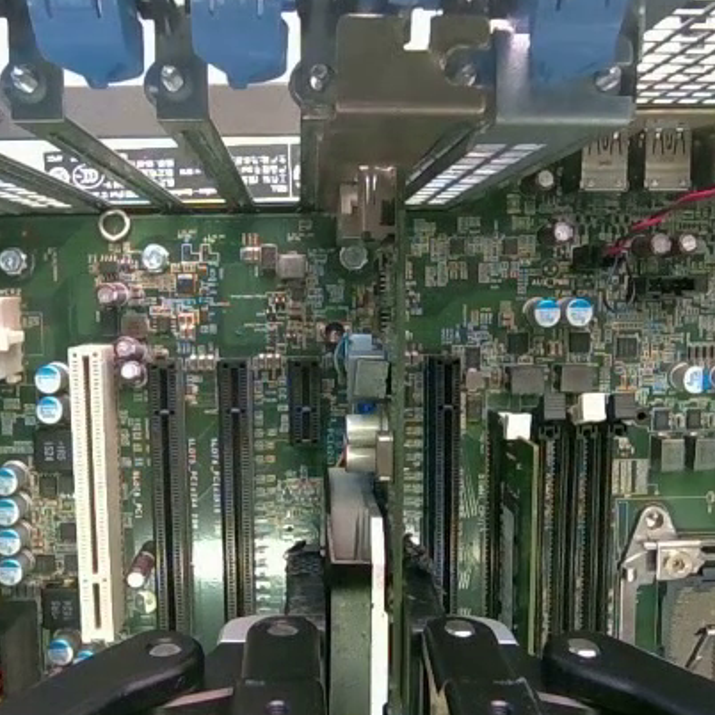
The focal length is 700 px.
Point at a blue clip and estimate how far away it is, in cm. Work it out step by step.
Position in the image: (230, 8)
Edge pixels: (191, 17), (282, 13)
Apparent size = √((282 − 191)² + (17 − 13)²) = 91 px
Physical size ≈ 1.1 cm
Depth = focal length × physical size ÷ apparent size = 700 × 1.1 ÷ 91 = 8.5 cm
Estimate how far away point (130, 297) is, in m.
0.21
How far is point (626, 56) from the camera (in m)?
0.10
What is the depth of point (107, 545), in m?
0.20
